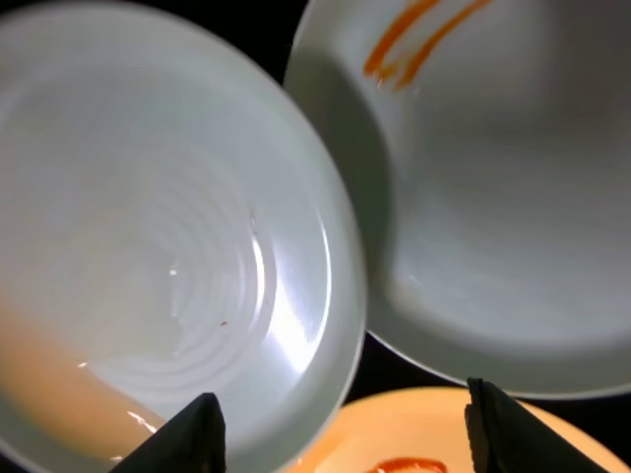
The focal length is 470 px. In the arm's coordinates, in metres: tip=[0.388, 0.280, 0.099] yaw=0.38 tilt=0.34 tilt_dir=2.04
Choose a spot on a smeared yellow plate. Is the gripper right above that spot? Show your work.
Smeared yellow plate: at (403, 423)
Going straight down, the gripper lands at: (341, 328)
Error right in the picture ≈ 0.026 m
Error up in the picture ≈ -0.044 m
Picture right, in the arm's axes = (cos(yaw), sin(yaw)) = (cos(0.38), sin(0.38)) = (0.929, 0.371)
Picture up, in the arm's axes = (-sin(yaw), cos(yaw)) = (-0.371, 0.929)
Move = error right × picture right + error up × picture up = 0.026 × (0.929, 0.371) + (-0.044) × (-0.371, 0.929) = (0.040, -0.031) m
New position = tip + move = (0.388, 0.280) + (0.040, -0.031) = (0.428, 0.249) m
Distance to move = √(0.040² + (-0.031)²) = 0.051 m
Lined up (within 0.02 m)? 0.051 ≥ 0.02, so no
